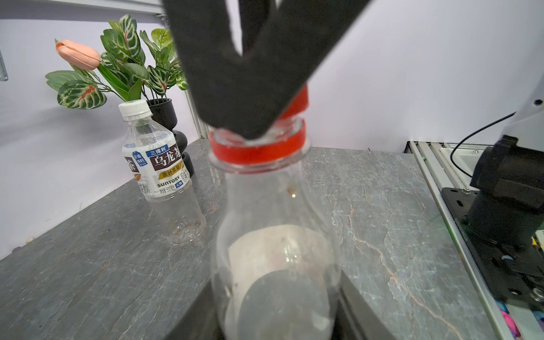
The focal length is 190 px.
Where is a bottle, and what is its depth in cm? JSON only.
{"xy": [152, 153], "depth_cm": 23.6}
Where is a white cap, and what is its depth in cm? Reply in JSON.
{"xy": [135, 110], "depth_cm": 22.6}
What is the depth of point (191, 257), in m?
0.30
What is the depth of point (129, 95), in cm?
35.3
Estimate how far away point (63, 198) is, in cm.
43.0
